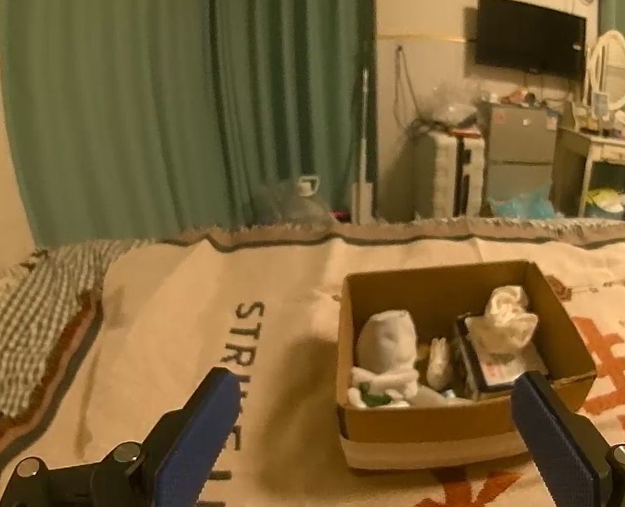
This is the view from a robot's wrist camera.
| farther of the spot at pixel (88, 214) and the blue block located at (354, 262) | not in the image |
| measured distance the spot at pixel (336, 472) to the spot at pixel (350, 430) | 8.4 cm |
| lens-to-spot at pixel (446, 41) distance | 182.3 cm |
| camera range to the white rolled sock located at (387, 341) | 37.0 cm |
